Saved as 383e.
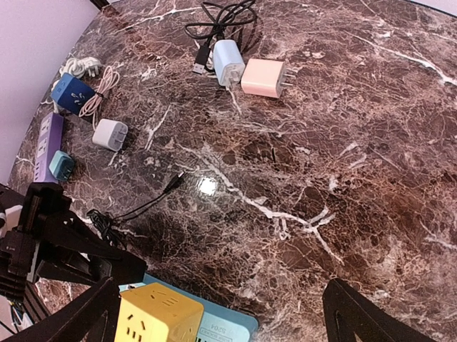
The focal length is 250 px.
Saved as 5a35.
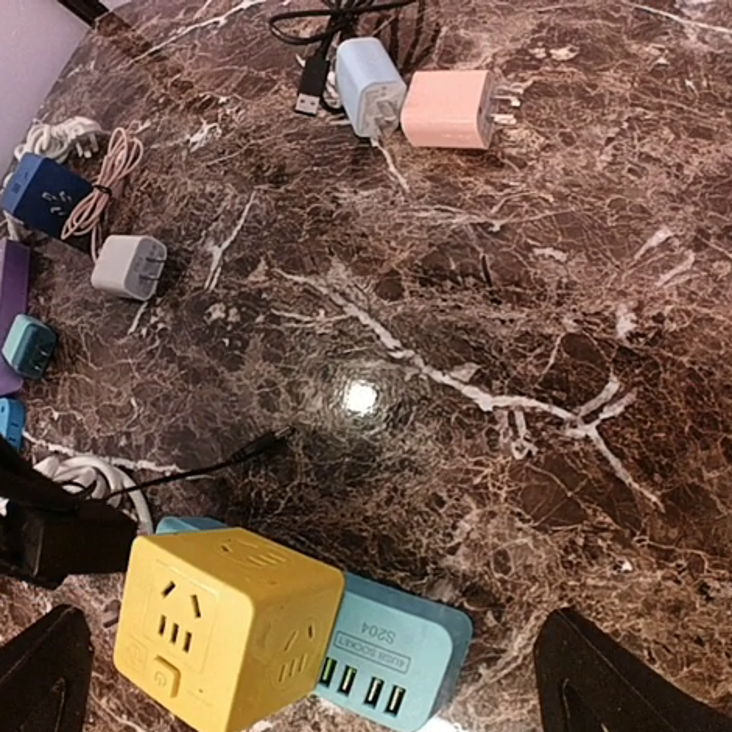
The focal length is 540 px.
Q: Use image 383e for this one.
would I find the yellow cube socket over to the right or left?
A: left
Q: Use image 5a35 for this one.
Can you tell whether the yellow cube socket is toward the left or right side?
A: left
